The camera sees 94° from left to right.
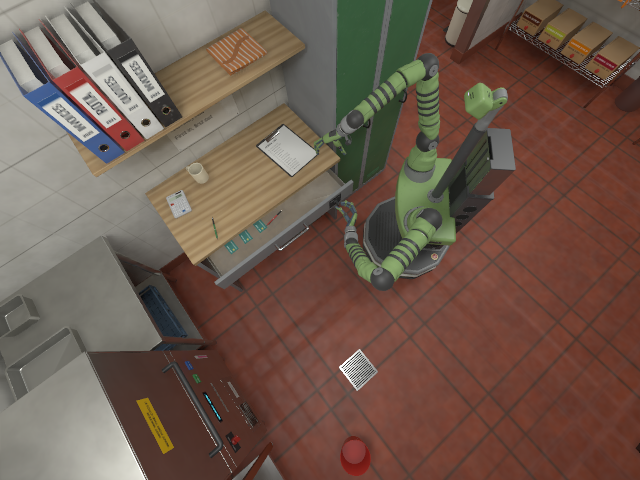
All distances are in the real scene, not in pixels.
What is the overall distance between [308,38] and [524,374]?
8.135 feet

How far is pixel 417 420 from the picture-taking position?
6.643 feet

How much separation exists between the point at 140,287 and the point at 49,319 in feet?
2.207

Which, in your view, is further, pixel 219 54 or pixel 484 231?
pixel 484 231

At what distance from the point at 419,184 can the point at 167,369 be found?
62.29 inches

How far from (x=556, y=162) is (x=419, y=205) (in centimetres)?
190.3

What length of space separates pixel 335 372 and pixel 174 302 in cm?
125.9

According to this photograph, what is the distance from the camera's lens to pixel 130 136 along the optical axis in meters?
1.095

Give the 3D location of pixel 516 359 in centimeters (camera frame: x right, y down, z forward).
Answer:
(140.2, 85.3, 212.6)

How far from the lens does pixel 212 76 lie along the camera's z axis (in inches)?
48.92

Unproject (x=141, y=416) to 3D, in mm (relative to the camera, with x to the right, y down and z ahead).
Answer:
(-605, 598, 1009)

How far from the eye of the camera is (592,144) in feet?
8.863

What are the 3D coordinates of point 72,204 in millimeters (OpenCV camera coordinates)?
(-1220, -175, 1468)

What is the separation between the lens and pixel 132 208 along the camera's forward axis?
1.729 m

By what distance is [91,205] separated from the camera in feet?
5.055

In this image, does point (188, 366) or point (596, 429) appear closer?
point (188, 366)

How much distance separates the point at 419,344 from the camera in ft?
7.183

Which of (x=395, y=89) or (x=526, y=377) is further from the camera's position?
(x=526, y=377)

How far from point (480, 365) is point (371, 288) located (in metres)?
0.926

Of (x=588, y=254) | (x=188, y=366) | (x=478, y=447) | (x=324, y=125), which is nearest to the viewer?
(x=188, y=366)

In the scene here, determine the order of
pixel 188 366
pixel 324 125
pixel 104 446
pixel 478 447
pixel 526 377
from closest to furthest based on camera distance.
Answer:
1. pixel 104 446
2. pixel 188 366
3. pixel 324 125
4. pixel 478 447
5. pixel 526 377

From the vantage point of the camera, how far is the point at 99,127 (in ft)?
3.358

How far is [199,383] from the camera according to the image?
1531 millimetres
